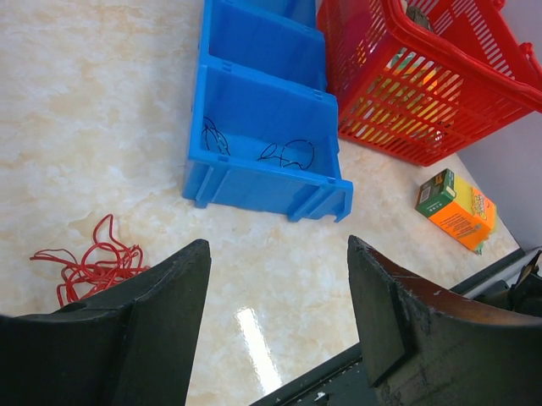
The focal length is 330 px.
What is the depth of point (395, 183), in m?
0.631
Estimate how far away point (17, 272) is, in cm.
32.2
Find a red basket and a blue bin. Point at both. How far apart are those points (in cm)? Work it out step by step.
Red basket: at (420, 93), depth ≈ 50.5 cm
Blue bin: at (264, 147), depth ≈ 52.9 cm
Offset across the image ≈ 25.3 cm
Depth offset = 52.9 − 50.5 = 2.4 cm
Total distance = √(offset across the image² + depth offset²) = √(25.3² + 2.4²) = 25.4 cm
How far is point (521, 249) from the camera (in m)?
0.710
